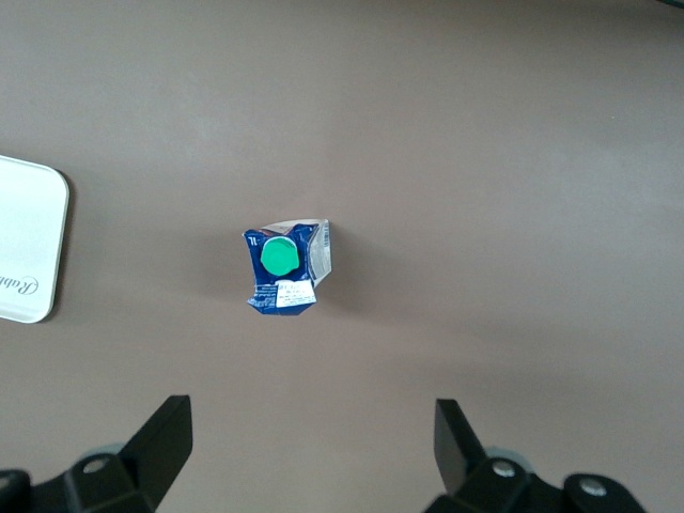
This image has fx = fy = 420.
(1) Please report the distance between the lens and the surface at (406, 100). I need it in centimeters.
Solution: 52.7 centimeters
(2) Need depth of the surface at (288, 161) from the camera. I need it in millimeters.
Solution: 542 millimeters
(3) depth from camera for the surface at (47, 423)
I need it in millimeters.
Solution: 602 millimeters
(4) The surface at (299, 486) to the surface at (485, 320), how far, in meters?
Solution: 0.359 meters
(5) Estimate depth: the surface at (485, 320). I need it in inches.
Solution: 21.9 inches
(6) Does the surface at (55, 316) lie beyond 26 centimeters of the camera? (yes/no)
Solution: Yes
